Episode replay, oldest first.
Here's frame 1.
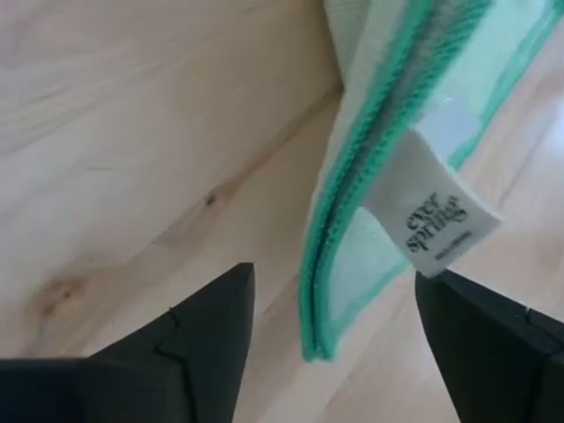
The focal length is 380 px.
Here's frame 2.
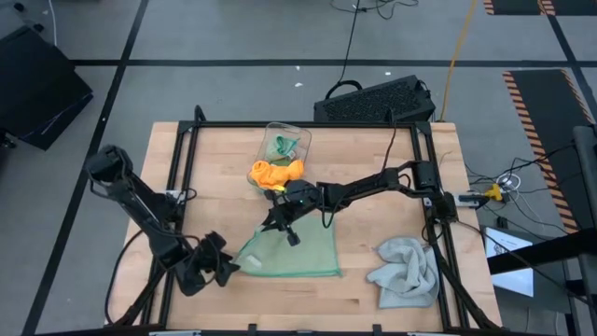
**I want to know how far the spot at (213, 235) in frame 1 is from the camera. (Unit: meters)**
0.141 m

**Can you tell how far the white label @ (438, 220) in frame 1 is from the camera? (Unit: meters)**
0.081 m

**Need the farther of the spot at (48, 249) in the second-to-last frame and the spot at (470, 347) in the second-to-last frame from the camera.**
the spot at (48, 249) in the second-to-last frame

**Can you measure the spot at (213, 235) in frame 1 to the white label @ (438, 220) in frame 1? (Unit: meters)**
0.084 m

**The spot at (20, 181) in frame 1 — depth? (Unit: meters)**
0.117 m

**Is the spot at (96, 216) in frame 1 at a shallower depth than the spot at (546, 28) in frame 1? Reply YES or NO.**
YES

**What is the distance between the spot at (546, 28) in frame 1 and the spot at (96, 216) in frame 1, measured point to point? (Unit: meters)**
0.341 m

